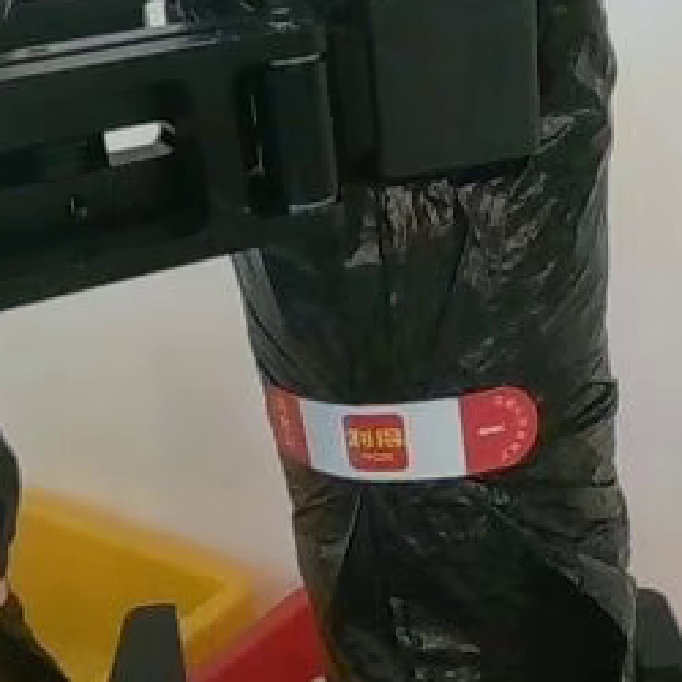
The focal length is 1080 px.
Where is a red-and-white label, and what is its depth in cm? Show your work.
Pixel: (486, 429)
Opposite edges: (274, 434), (536, 431)
Apparent size = sqrt((536 - 274)**2 + (434 - 431)**2) = 262 px
Physical size ~ 3.1 cm
Distance from the camera = focal length * physical size / apparent size = 1080 * 3.1 / 262 = 12.8 cm
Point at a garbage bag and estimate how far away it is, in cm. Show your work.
Pixel: (473, 598)
Opposite edges: (254, 346), (604, 292)
Apparent size = sqrt((604 - 254)**2 + (346 - 292)**2) = 354 px
Physical size ~ 4.0 cm
Distance from the camera = focal length * physical size / apparent size = 1080 * 4.0 / 354 = 12.2 cm
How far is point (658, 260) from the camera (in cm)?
34.1
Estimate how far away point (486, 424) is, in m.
0.120
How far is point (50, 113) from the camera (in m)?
0.098
